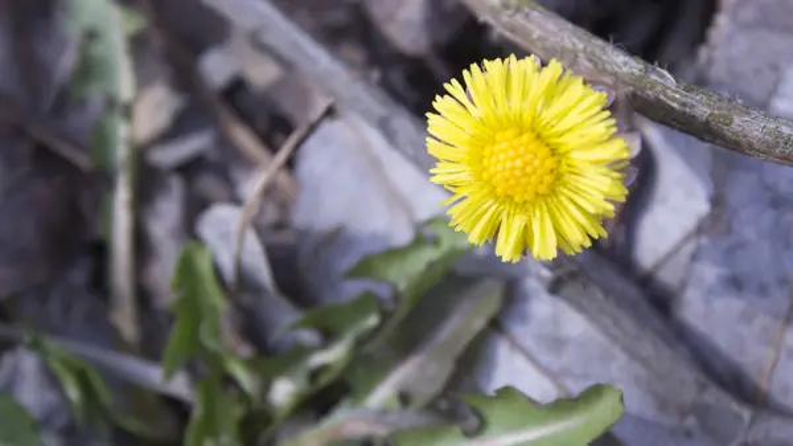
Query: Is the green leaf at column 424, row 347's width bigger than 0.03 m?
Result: No.
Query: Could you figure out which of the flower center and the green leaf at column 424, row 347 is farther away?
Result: The green leaf.
